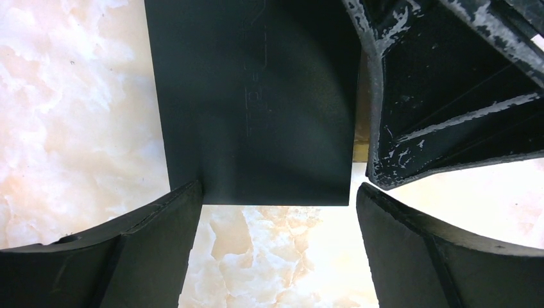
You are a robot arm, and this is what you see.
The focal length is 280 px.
Query: What is the distance between the camera and pixel (446,142), in cm?
Result: Roughly 10.3 cm from the viewpoint.
Query: What is the distance between the camera and pixel (324,160), in cm?
Result: Roughly 14.6 cm from the viewpoint.
Query: What is the distance between the camera and pixel (305,58), in cm?
Result: Roughly 13.1 cm from the viewpoint.
Query: What is the distance between the camera and pixel (494,78), in cm?
Result: Roughly 7.9 cm from the viewpoint.
Query: What is the distance between the camera and pixel (75,168), in cm?
Result: Roughly 18.0 cm from the viewpoint.
Query: What is the distance between the camera and pixel (199,20), in cm?
Result: Roughly 12.7 cm from the viewpoint.
Query: What is the depth value of pixel (382,178), in cm?
Result: 12.8 cm, roughly.
